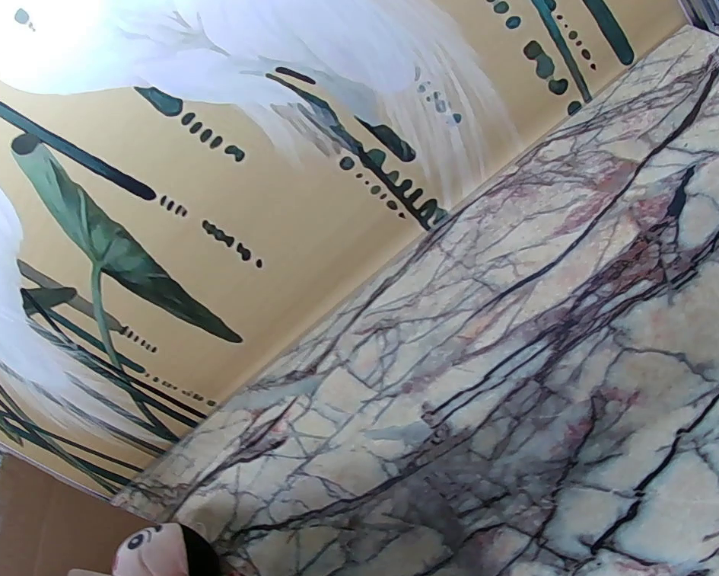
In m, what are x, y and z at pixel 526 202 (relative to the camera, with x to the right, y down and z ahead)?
(0.144, -0.076, 0.422)

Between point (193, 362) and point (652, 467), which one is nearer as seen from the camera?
point (652, 467)

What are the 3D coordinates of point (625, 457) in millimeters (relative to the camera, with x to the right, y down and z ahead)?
(146, 88, 237)

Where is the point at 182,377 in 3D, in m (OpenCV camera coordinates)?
(-0.234, 0.115, 0.641)

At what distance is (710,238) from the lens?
264 millimetres

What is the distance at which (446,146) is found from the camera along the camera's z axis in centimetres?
48.8

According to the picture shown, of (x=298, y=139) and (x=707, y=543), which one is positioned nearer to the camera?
(x=707, y=543)

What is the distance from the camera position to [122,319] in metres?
0.576

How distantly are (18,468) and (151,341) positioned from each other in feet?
0.788

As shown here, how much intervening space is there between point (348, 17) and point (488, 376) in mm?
323

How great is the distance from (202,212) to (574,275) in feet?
1.182

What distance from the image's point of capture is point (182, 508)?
558 millimetres

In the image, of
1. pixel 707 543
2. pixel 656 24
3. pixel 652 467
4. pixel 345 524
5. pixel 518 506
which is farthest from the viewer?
pixel 656 24

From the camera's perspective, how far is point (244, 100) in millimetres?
443

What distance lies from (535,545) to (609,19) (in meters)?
0.471

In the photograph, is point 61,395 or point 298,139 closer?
point 298,139

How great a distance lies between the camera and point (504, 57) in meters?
0.434

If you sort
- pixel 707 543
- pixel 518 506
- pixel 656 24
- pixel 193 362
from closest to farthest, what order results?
pixel 707 543 → pixel 518 506 → pixel 656 24 → pixel 193 362

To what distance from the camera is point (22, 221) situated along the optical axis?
48.0 centimetres

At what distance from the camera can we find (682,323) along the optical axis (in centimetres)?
25.3

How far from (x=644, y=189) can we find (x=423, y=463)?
10.17 inches

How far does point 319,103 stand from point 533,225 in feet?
0.725

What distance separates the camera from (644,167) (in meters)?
0.338
